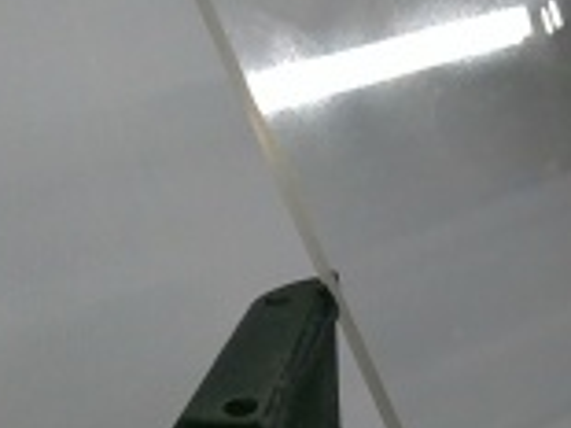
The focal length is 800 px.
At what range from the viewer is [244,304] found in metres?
0.182

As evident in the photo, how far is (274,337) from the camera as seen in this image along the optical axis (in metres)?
0.090

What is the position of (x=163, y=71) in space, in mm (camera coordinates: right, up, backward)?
(-31, 37, -226)

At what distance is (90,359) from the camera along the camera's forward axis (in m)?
0.172

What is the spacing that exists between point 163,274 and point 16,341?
3.3cm

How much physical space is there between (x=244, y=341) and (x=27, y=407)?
91mm

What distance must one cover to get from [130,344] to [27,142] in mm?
62

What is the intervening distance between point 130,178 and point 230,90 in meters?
0.039

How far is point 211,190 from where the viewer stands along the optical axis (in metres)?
0.201

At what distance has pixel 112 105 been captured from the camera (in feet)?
0.711

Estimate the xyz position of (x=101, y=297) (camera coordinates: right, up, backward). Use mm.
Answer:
(-39, -18, -181)

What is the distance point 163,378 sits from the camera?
169mm

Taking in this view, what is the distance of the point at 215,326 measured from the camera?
178mm

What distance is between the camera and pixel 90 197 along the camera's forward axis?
19.8 centimetres

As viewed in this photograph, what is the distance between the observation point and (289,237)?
193mm

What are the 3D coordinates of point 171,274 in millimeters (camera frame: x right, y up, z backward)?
(-25, -14, -185)
